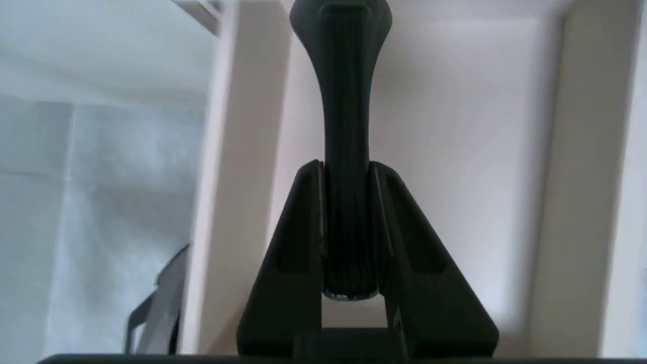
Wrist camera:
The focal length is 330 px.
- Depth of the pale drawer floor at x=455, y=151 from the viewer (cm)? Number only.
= 40.1
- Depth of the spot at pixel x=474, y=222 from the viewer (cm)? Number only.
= 39.2
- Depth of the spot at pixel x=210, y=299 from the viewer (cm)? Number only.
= 33.4
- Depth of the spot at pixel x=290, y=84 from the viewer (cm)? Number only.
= 45.0
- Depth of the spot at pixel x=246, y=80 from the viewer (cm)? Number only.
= 34.8
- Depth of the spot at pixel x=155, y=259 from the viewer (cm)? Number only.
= 99.8
